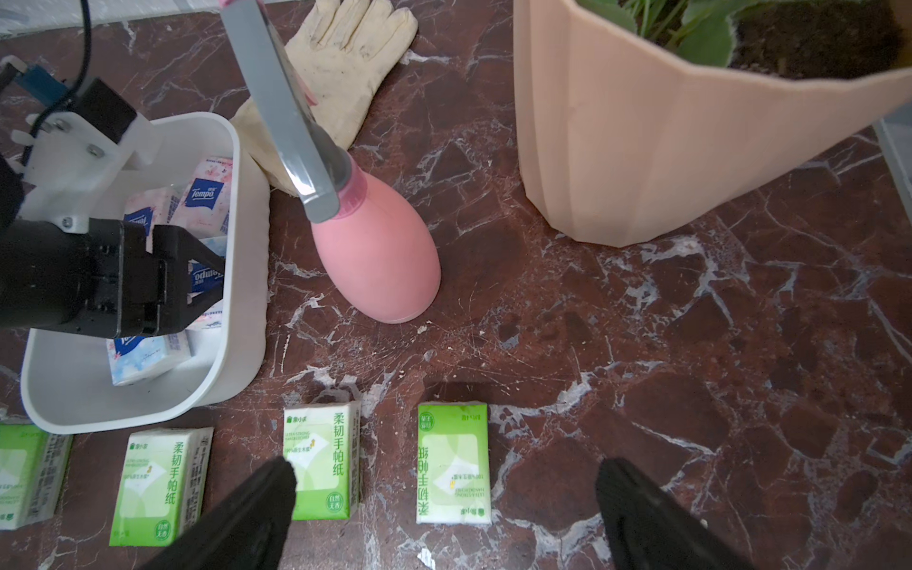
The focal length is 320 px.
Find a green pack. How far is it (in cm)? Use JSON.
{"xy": [454, 473], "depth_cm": 22.5}
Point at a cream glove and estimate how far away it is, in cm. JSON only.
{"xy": [349, 42], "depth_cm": 37.1}
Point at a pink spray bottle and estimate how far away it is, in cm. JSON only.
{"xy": [372, 236], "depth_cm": 18.0}
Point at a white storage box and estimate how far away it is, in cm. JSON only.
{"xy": [71, 398], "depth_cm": 25.5}
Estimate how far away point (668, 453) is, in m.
0.24
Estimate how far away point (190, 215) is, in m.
0.30
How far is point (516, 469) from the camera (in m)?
0.25
